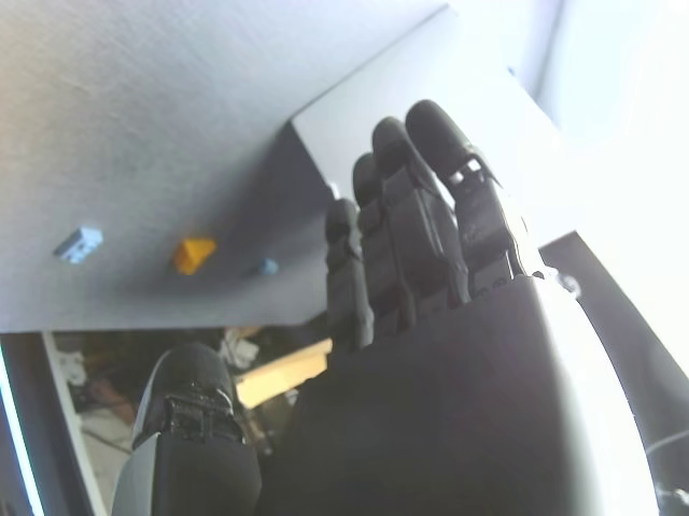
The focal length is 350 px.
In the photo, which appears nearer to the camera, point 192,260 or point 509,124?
point 509,124

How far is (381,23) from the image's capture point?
234mm

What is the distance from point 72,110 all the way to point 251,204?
0.547ft

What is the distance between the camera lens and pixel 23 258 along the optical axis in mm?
261

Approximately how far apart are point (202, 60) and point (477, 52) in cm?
17.1

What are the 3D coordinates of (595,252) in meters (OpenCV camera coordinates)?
(0.343, -0.034, 0.534)

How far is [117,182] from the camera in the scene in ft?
0.801

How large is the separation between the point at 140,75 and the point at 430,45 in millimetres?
182

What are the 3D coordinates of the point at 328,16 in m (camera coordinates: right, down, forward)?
(-0.024, -0.156, 0.212)

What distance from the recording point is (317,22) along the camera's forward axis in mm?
212

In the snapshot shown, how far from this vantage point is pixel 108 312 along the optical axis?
0.394 m

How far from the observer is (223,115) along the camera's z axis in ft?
0.784

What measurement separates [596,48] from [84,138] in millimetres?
391

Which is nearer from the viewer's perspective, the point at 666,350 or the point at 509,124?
the point at 509,124

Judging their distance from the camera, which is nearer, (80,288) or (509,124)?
(509,124)

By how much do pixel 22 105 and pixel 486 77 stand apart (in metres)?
0.259

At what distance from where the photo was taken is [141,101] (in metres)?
0.202

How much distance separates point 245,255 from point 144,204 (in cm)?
16.1

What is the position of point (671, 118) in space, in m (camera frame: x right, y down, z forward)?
(0.246, -0.127, 0.282)

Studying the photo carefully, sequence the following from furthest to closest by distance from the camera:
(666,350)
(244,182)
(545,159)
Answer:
1. (666,350)
2. (244,182)
3. (545,159)

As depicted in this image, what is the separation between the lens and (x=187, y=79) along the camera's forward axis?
0.669 ft

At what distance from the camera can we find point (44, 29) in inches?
5.87

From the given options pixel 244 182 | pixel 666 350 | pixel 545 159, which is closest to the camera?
pixel 545 159
